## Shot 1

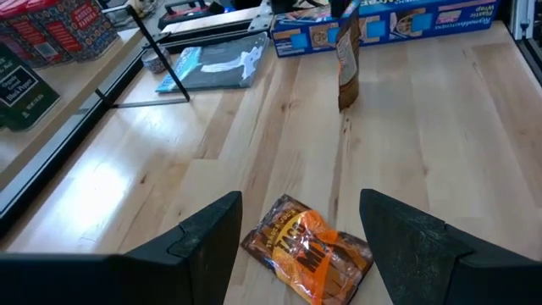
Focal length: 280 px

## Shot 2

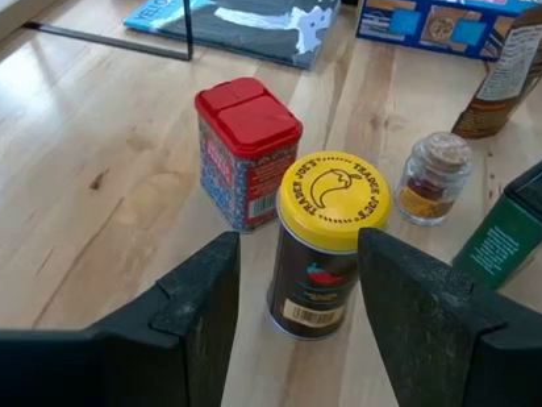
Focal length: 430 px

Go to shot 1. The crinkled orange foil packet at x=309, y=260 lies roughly 170 mm from the fingertips.
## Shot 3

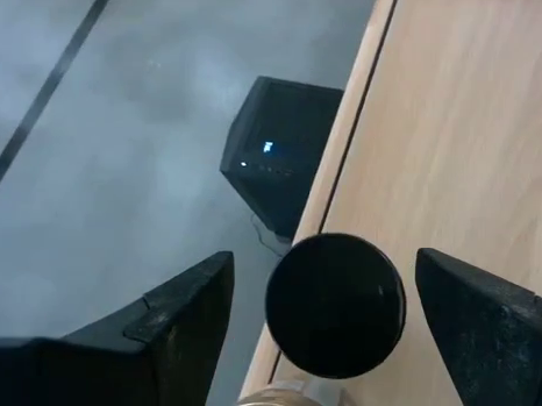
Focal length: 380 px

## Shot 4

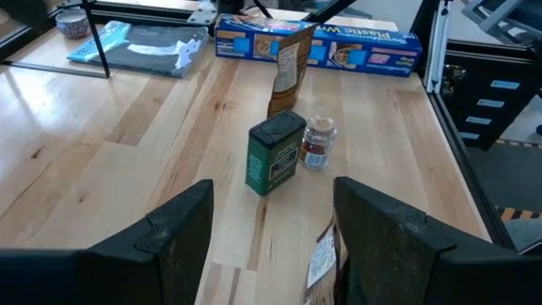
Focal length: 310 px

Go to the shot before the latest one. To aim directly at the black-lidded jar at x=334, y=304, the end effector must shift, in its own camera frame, down.
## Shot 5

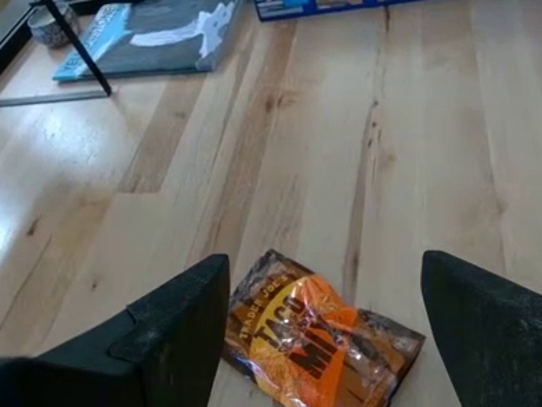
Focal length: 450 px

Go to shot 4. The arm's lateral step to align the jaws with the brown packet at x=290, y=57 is 49 mm to the right.
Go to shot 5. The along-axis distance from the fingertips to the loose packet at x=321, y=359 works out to 108 mm.
